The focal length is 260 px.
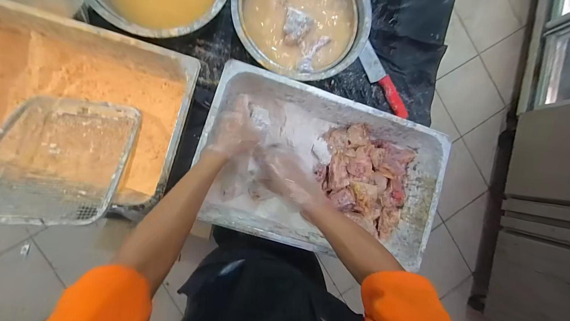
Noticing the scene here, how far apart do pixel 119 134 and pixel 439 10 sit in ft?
3.087

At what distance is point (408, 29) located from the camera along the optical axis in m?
0.734

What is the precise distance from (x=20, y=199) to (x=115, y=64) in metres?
0.343

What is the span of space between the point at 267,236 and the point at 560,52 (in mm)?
2101

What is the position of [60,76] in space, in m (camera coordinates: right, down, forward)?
(-0.517, -0.193, 0.587)

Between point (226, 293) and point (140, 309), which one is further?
point (226, 293)

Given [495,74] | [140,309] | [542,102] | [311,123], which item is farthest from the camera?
[495,74]

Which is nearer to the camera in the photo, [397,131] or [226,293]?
[226,293]

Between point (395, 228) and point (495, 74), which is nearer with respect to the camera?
point (395, 228)

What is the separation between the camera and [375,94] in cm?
71.6

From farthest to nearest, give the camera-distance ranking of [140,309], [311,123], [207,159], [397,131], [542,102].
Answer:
[542,102] → [311,123] → [397,131] → [207,159] → [140,309]

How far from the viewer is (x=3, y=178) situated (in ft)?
1.484

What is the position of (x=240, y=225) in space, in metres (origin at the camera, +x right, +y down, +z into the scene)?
(-0.089, 0.130, 0.512)

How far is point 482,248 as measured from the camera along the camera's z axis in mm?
1615

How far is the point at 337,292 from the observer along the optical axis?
726mm

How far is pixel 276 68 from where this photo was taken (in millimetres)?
559

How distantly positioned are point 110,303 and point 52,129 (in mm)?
485

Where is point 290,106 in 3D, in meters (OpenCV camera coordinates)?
(0.014, -0.133, 0.629)

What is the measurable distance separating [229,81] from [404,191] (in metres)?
0.510

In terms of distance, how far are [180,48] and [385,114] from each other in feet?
1.700

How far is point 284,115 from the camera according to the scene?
0.634 m

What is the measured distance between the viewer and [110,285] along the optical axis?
292 millimetres

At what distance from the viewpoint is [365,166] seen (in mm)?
629
